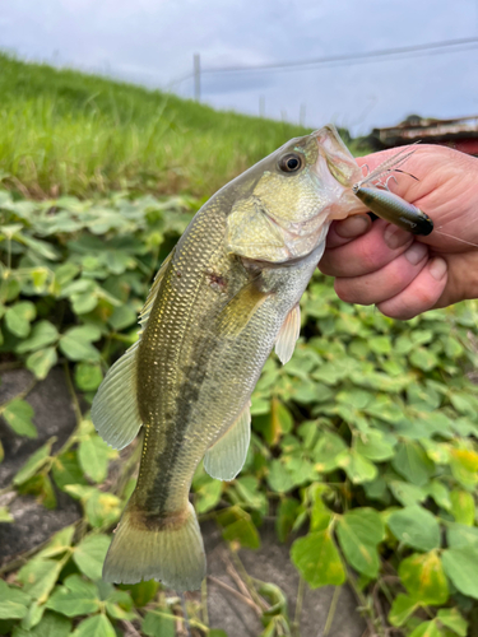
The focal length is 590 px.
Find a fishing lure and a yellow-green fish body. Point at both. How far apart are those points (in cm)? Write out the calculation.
Fishing lure: at (390, 199), depth ≈ 31.6 cm
Yellow-green fish body: at (214, 344), depth ≈ 33.6 cm
Offset in the image plane ≈ 12.3 cm
Depth offset = 33.6 − 31.6 = 2.0 cm
Distance = √(offset in the image plane² + depth offset²) = √(12.3² + 2.0²) = 12.5 cm
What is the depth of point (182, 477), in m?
0.355
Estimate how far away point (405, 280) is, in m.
0.421
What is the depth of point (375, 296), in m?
0.430
